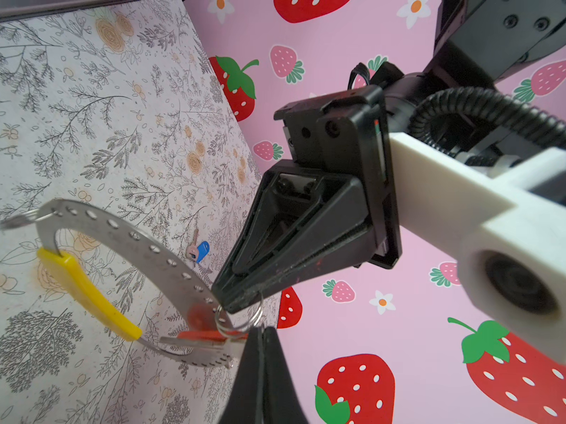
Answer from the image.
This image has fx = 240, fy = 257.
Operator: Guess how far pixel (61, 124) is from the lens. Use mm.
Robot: ~229 mm
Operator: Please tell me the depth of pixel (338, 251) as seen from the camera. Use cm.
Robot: ~11.9 cm
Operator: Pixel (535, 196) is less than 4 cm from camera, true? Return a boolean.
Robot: False
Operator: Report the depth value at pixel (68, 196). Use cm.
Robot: ~22.7 cm
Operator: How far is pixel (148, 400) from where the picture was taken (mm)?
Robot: ~281 mm
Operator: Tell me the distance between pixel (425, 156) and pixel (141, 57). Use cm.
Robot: ~41.9 cm
